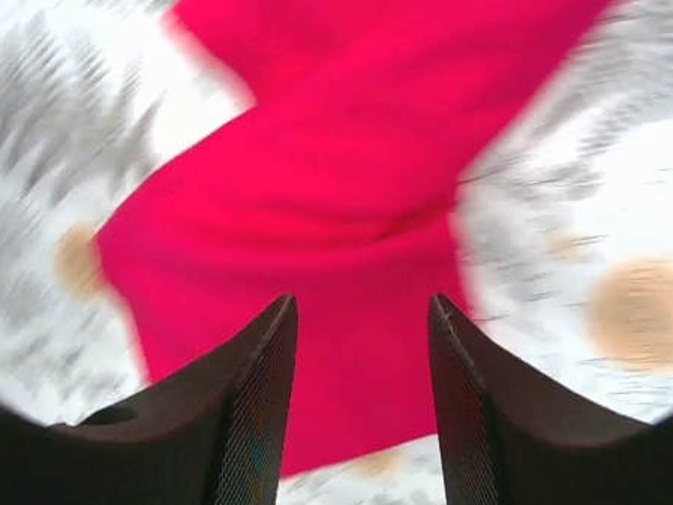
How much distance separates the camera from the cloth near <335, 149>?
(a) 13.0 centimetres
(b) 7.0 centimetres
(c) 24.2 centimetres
(c) 24.2 centimetres
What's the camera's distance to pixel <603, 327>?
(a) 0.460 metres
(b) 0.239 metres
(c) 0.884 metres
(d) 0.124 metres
(b) 0.239 metres
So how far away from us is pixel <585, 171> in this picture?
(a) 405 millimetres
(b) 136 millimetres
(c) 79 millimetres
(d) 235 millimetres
(d) 235 millimetres
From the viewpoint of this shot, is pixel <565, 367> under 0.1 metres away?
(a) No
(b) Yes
(a) No
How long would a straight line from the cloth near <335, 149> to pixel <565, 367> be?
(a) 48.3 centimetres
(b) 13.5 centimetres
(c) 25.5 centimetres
(b) 13.5 centimetres
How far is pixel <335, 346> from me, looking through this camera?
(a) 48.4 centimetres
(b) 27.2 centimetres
(b) 27.2 centimetres
